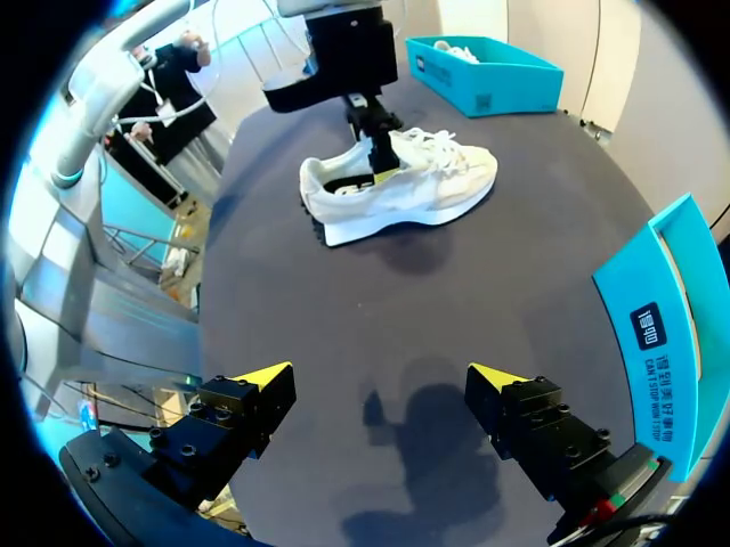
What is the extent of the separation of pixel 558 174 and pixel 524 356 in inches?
13.31

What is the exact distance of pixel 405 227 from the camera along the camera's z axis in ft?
1.108

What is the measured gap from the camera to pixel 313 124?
51.8 cm

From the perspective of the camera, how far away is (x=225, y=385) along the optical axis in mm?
71

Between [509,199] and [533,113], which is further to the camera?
[533,113]

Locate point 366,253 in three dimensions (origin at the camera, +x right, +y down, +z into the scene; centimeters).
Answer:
(-2.0, -3.8, 33.4)

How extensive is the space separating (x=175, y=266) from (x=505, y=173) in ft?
7.499

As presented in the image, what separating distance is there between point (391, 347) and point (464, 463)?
17.3cm

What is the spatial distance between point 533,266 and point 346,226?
26.0 centimetres

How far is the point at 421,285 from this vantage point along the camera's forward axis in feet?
0.987

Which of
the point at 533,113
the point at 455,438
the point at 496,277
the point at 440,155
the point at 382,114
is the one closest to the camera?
the point at 382,114

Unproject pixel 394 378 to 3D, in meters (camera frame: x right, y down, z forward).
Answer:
(0.015, 0.115, 0.264)

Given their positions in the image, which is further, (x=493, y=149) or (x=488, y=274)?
(x=493, y=149)

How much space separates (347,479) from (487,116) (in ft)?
2.329

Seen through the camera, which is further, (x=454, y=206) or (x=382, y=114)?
(x=454, y=206)

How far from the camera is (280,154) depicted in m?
0.491

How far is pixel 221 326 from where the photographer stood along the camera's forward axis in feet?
1.109

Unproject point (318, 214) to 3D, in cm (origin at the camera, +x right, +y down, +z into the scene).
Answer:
(-7.9, -8.3, 29.0)

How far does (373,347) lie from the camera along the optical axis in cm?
28.3

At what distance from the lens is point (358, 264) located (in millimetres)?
329

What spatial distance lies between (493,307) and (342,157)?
279mm

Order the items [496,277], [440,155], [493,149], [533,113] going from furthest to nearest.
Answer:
[533,113]
[493,149]
[496,277]
[440,155]

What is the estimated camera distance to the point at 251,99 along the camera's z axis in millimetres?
1410
